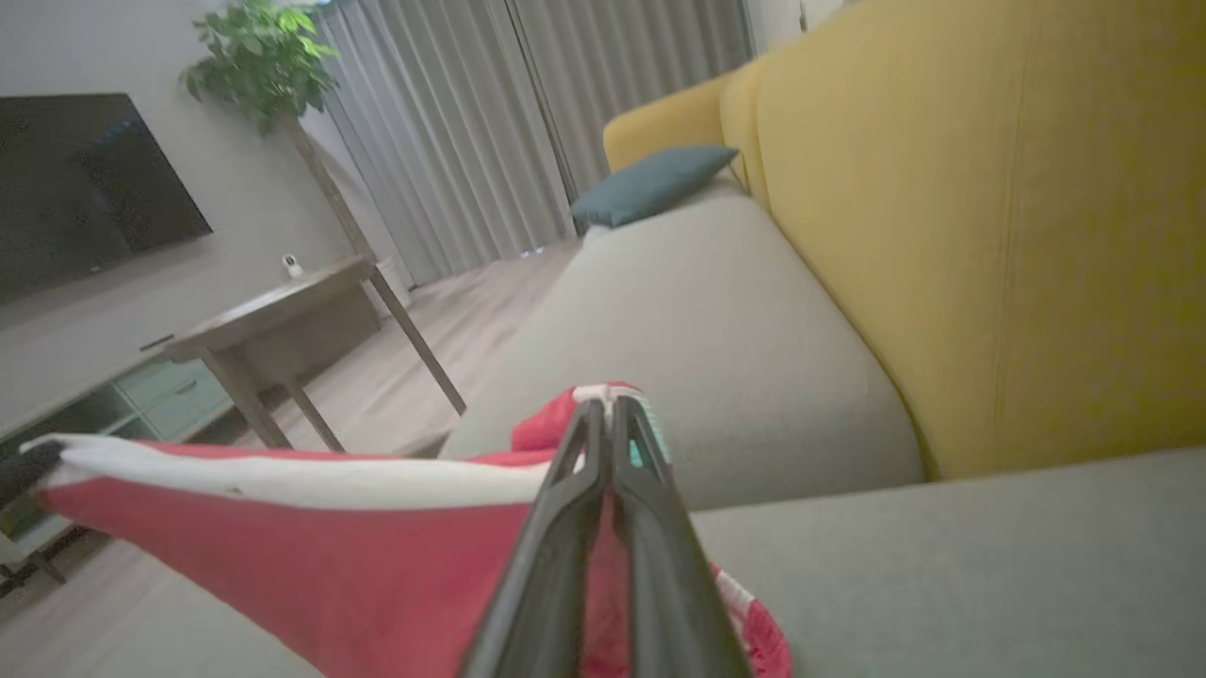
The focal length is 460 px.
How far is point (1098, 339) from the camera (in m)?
0.299
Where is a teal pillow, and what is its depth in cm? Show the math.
Position in the image: (651, 185)
Edge pixels: (581, 220), (726, 148)
Span in the image = sqrt((726 - 581)^2 + (220 - 148)^2) = 162 px
Actual span: about 53.6 cm
Distance from the camera = focal length * actual span / span in the image = 460 * 53.6 / 162 = 152.2 cm
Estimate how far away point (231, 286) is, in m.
2.530
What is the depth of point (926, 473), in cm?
45.6
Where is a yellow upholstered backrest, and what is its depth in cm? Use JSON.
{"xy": [982, 125], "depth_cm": 28.7}
